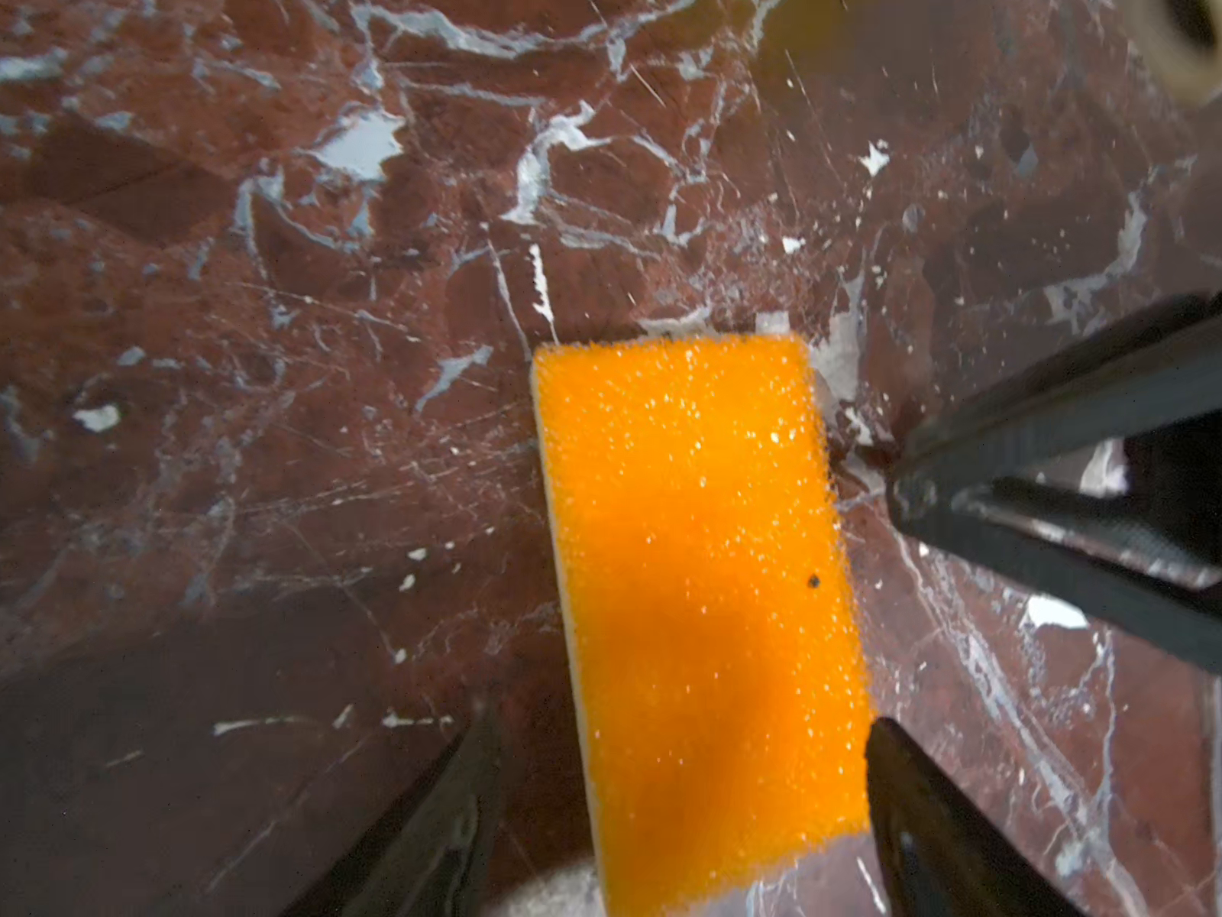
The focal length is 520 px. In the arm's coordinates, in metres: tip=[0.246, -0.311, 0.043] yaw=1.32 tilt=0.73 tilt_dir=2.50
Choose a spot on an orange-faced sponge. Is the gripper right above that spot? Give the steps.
Orange-faced sponge: at (706, 570)
Spot straight below the gripper: (656, 733)
Gap right in the picture: about 0.012 m
Gap up in the picture: about 0.031 m
Picture right, in the arm's axes = (cos(yaw), sin(yaw)) = (cos(1.32), sin(1.32)) = (0.248, 0.969)
Picture up, in the arm's axes = (-sin(yaw), cos(yaw)) = (-0.969, 0.248)
Move = gap right * picture right + gap up * picture up = 0.012 * (0.248, 0.969) + 0.031 * (-0.969, 0.248) = (-0.027, 0.019) m
Target = tip + move = (0.246, -0.311) + (-0.027, 0.019) = (0.219, -0.292) m
Length of the move = sqrt((-0.027)^2 + 0.019^2) = 0.033 m
Lined up (within 0.02 m)? 0.033 >= 0.02, so no
